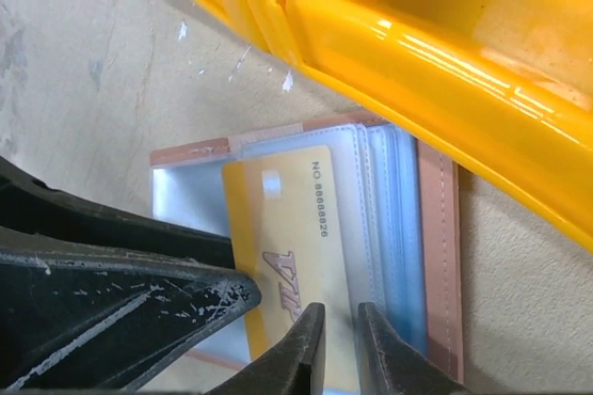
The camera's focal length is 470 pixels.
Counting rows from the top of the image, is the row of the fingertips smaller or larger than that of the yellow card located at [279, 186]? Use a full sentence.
The row number is larger for the fingertips.
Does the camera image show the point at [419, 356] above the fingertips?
No.
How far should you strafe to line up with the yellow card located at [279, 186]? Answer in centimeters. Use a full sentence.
The lateral move that lines the hand up with the yellow card located at [279, 186] is 2 centimeters to the left.
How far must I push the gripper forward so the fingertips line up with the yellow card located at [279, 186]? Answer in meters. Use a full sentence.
Along the tool axis, the yellow card located at [279, 186] sits beyond the tool tip by 0.04 meters.
